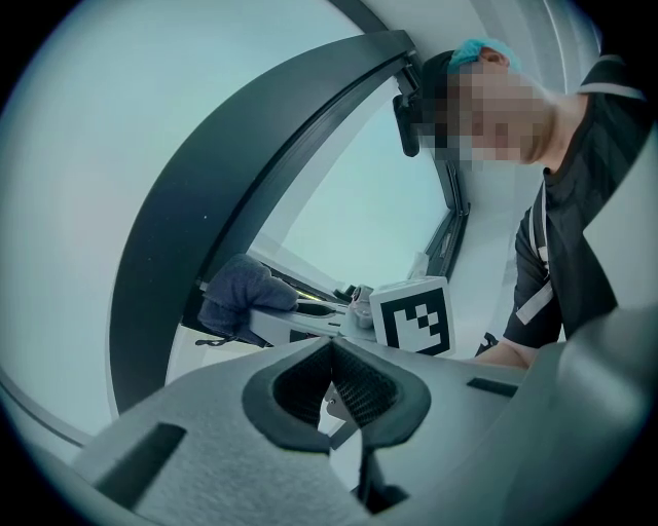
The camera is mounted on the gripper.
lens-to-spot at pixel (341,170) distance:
39.7 cm.
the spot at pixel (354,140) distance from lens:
37.7 cm.
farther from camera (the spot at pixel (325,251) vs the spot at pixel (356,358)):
The spot at pixel (325,251).
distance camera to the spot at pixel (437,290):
10.1 cm.
